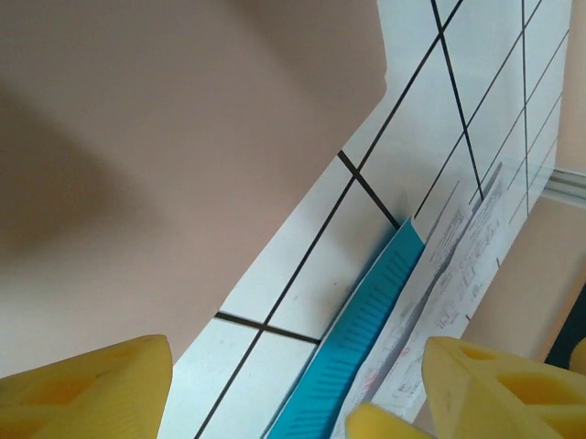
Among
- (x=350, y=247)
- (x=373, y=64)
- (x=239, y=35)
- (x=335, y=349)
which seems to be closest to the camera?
(x=239, y=35)

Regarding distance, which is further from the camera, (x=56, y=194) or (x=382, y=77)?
(x=382, y=77)

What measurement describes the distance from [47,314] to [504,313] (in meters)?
0.688

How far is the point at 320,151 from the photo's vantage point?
0.175 meters

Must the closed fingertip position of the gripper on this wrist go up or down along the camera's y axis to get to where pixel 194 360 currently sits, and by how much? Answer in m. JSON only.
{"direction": "down", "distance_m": 0.031}

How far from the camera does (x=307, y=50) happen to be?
14.6 centimetres

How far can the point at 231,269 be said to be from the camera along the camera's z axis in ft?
0.531

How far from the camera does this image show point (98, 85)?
10.0cm

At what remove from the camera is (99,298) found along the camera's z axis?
0.404 ft

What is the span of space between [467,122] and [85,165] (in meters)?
0.277

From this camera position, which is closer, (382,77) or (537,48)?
(382,77)

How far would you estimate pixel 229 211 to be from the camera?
0.489 ft

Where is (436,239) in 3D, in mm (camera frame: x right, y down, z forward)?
(134, 16, 333)

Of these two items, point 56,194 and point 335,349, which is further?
point 335,349

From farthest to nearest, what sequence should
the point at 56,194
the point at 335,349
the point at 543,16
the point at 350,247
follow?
the point at 543,16 → the point at 335,349 → the point at 350,247 → the point at 56,194

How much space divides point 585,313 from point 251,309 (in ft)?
2.066

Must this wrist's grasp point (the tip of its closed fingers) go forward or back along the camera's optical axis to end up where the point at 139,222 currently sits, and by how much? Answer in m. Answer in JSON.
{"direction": "forward", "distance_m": 0.030}

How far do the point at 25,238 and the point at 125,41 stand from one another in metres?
0.062

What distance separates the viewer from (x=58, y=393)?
0.072 m

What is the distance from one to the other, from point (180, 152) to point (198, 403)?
12.9 cm

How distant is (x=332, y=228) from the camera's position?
208 millimetres

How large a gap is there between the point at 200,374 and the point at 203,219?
0.271ft

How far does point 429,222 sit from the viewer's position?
308mm

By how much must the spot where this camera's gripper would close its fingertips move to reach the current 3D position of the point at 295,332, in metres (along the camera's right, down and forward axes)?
(0.001, 0.033, 0.127)

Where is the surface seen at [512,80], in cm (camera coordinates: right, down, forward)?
(19.8, -12.7, 32.2)

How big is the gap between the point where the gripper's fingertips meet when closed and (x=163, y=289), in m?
0.070

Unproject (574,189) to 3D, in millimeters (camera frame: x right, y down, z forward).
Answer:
(488, -55, 617)
